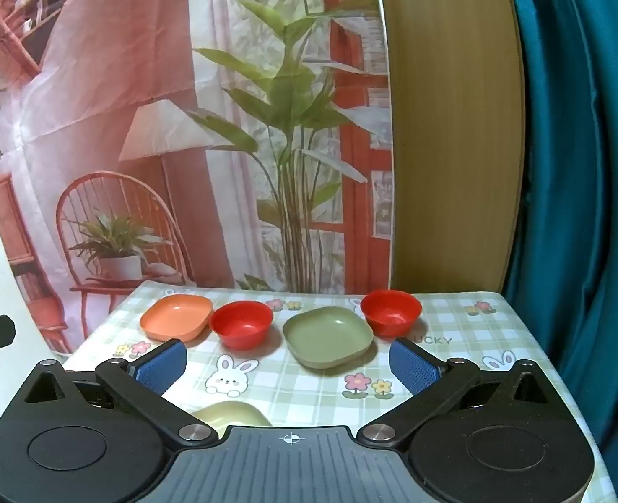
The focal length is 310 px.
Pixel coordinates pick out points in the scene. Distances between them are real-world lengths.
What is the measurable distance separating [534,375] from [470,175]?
2.115 feet

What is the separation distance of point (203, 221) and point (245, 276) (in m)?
0.179

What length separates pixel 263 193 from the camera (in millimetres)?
680

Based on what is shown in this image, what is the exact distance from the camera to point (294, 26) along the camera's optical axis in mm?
507

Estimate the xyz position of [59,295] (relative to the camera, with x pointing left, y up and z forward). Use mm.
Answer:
(850, -140, 824)

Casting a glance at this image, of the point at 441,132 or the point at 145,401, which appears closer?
the point at 145,401

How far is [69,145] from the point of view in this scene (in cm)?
60.5

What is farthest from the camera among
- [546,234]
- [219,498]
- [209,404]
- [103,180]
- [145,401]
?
[103,180]

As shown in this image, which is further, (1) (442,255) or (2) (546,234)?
(1) (442,255)

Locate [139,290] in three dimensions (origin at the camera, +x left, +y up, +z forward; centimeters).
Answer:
(46.6, -10.4, 77.7)

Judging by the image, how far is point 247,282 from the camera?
0.808 metres

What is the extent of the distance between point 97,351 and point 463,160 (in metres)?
0.869

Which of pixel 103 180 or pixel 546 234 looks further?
pixel 103 180

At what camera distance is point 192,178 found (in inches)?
26.19

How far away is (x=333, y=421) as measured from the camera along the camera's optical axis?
393 mm

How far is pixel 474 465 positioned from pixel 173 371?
0.341ft

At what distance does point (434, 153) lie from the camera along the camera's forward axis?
607 millimetres

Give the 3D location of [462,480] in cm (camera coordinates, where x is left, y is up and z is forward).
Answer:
(-2.7, -3.9, 3.9)

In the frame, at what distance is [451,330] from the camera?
0.566 metres

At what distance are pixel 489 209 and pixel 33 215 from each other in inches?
49.23

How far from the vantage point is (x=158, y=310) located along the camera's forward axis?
2.093ft

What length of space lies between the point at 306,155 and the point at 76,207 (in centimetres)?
63.7

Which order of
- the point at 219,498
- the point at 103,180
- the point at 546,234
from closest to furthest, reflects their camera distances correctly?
the point at 219,498 < the point at 546,234 < the point at 103,180
